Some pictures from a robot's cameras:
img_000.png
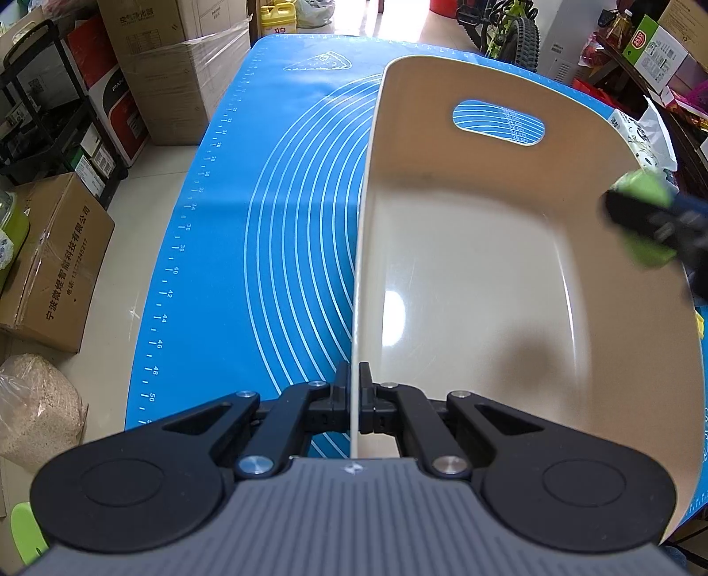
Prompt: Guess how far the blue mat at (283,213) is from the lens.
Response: approximately 259 millimetres

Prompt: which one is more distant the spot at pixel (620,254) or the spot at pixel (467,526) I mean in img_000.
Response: the spot at pixel (620,254)

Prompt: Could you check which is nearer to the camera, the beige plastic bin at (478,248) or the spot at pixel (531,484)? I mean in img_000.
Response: the spot at pixel (531,484)

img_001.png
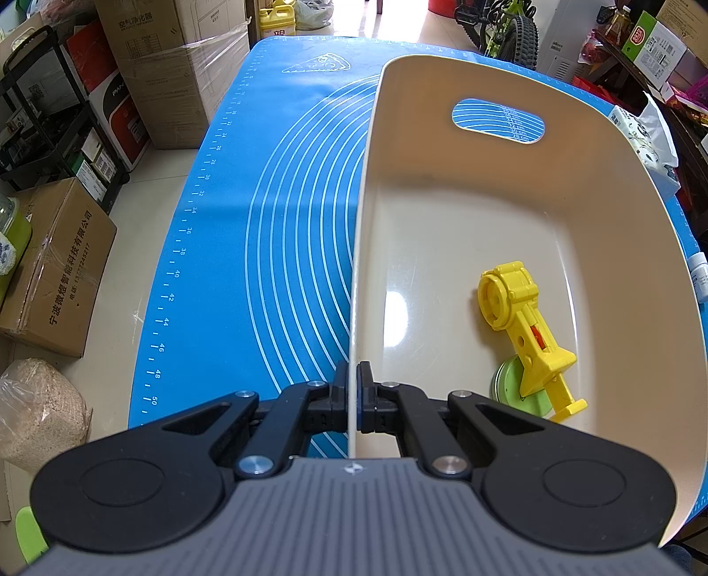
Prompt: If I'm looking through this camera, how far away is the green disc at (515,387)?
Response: approximately 195 millimetres

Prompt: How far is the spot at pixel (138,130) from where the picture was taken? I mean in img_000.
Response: approximately 806 millimetres

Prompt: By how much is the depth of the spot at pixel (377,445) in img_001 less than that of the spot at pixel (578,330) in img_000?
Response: 52 millimetres

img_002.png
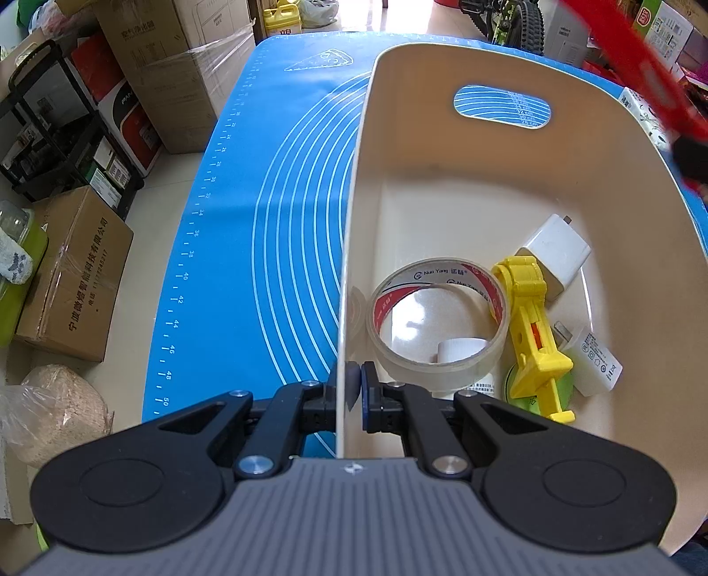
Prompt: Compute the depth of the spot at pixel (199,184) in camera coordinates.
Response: approximately 277 millimetres

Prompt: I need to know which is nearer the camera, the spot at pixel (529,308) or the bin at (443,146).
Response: the spot at pixel (529,308)

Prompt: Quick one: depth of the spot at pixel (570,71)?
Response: approximately 370 millimetres

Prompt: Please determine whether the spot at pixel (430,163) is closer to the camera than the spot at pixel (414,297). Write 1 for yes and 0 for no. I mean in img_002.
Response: 0

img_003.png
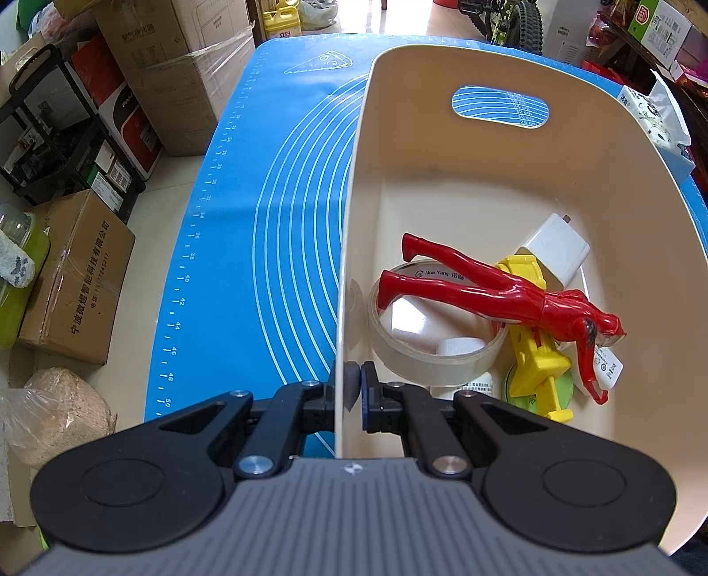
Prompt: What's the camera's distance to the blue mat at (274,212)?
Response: approximately 262 millimetres

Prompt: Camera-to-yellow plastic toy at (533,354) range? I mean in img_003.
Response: approximately 152 millimetres

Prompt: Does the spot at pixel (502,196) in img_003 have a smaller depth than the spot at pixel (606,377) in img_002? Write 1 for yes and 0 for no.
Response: 0

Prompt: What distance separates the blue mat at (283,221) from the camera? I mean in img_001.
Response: approximately 257 millimetres

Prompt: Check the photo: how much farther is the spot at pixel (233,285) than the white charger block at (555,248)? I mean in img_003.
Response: approximately 35 millimetres

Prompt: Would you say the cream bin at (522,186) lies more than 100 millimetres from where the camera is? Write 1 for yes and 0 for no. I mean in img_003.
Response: 1

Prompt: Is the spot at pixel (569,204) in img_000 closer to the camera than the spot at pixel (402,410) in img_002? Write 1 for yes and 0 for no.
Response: 0

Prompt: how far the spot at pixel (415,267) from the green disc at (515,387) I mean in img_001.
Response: approximately 115 millimetres

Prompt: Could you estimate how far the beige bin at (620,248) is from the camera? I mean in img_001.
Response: approximately 192 millimetres

